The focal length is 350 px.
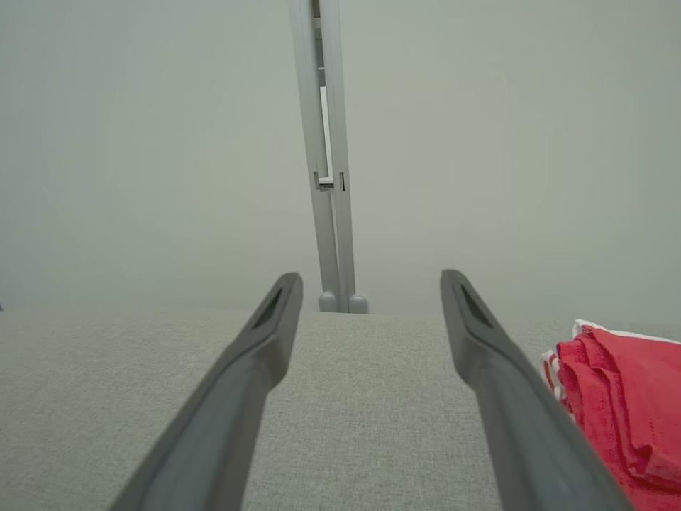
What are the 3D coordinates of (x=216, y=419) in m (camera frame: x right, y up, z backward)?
(-0.024, -0.031, -0.067)

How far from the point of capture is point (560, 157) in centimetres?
57.3

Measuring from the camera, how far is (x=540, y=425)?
59 millimetres

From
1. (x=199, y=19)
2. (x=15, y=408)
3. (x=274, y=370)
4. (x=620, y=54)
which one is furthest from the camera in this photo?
(x=199, y=19)

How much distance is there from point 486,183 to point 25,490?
68.6cm

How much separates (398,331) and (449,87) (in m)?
0.422

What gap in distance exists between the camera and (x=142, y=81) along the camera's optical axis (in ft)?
2.233

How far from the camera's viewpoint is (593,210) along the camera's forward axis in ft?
1.946

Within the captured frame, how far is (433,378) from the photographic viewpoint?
324 mm

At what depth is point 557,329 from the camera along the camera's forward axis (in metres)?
0.390

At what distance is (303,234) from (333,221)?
0.243 feet

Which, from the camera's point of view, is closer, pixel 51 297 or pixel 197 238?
pixel 197 238

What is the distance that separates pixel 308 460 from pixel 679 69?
741 mm

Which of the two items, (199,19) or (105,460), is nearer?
(105,460)

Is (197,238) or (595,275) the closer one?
(595,275)

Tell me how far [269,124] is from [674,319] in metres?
0.875

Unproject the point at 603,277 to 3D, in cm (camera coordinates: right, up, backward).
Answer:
(50.3, -4.3, -63.3)

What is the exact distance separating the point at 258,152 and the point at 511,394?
693mm

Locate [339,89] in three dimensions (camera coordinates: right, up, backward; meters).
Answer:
(-0.002, 0.293, -0.611)

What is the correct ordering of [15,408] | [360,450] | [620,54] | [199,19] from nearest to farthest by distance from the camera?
[360,450], [15,408], [620,54], [199,19]

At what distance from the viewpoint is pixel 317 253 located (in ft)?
2.458

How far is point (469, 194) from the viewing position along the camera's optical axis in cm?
62.9

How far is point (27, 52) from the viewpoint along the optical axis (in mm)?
704
